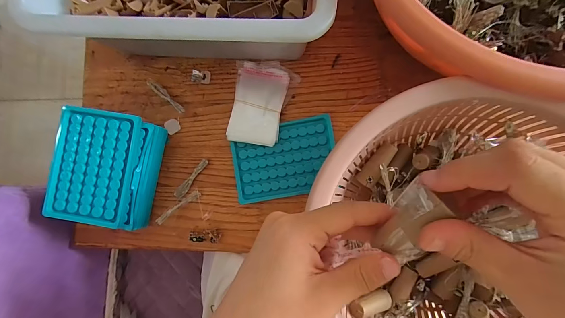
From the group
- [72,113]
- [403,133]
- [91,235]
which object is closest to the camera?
[403,133]

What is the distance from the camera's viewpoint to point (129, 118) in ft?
1.100

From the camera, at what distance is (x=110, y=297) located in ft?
1.502

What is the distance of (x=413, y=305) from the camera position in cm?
29.6

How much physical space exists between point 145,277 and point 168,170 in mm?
214

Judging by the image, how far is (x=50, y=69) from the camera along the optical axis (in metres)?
1.092

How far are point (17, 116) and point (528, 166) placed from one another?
1.495 metres

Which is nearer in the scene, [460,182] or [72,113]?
[460,182]

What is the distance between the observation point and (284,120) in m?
0.373

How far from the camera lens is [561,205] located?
0.106 meters

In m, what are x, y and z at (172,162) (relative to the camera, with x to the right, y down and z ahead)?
(-0.151, 0.005, 0.389)

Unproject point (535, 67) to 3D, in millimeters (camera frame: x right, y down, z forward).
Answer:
(186, -67, 208)

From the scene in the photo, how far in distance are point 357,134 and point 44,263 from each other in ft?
1.369

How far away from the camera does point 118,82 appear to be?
408mm

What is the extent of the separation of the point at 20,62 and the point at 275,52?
48.18 inches

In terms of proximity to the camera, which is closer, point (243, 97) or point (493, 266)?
point (493, 266)

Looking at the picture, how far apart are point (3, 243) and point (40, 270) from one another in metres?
0.057

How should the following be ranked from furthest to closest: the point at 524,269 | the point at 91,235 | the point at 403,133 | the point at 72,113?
the point at 91,235
the point at 72,113
the point at 403,133
the point at 524,269

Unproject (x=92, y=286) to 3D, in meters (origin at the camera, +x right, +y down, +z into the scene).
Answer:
(-0.287, 0.193, 0.428)

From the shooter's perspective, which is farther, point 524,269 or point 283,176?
point 283,176

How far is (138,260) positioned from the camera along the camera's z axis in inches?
18.76

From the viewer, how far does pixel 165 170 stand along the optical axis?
1.268 feet

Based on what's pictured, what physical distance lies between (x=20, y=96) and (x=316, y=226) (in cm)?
140.0
